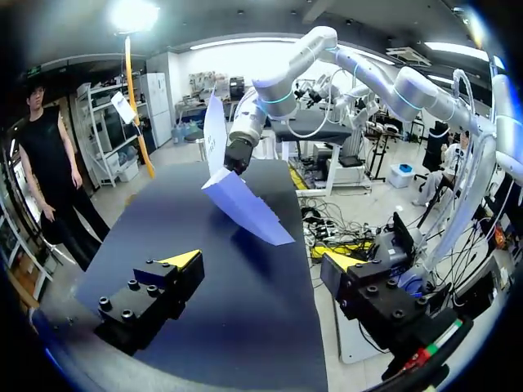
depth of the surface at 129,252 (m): 0.4
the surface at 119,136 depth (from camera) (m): 2.3
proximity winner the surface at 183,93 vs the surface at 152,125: surface at 152,125
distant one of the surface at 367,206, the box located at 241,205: surface at 367,206
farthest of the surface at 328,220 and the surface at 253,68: surface at 253,68
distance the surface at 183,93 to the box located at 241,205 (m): 5.5
